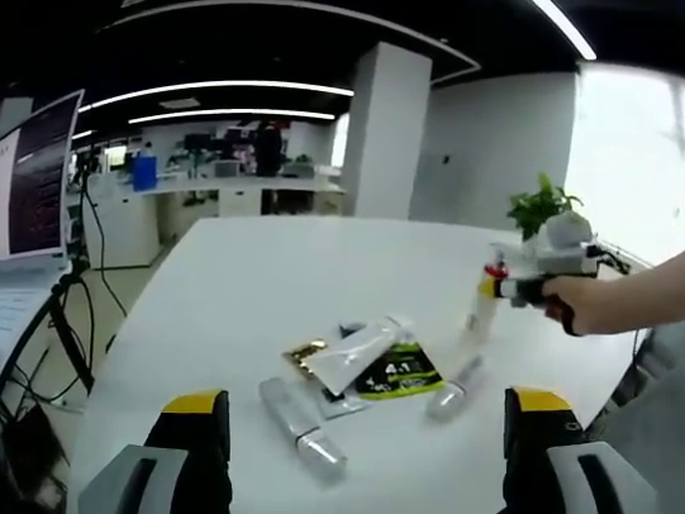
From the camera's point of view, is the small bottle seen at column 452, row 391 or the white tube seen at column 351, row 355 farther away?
The white tube

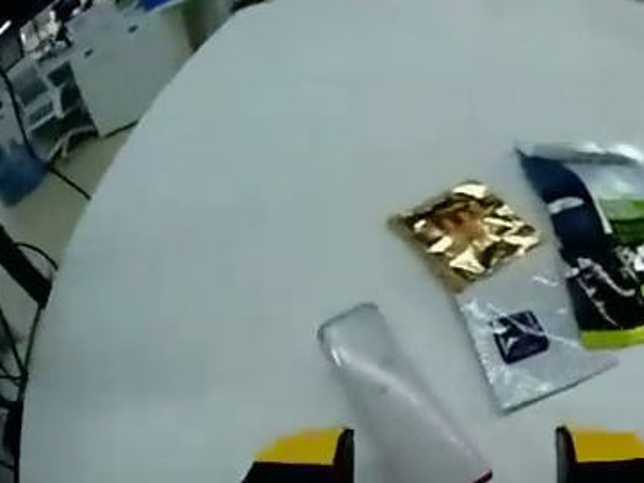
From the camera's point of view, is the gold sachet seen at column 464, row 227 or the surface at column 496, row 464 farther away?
The gold sachet seen at column 464, row 227

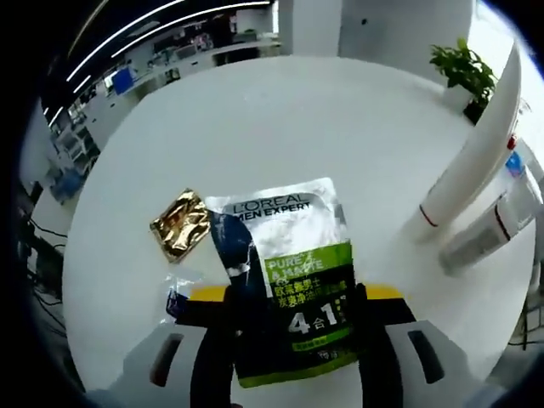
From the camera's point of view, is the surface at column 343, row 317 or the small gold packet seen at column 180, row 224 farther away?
The small gold packet seen at column 180, row 224

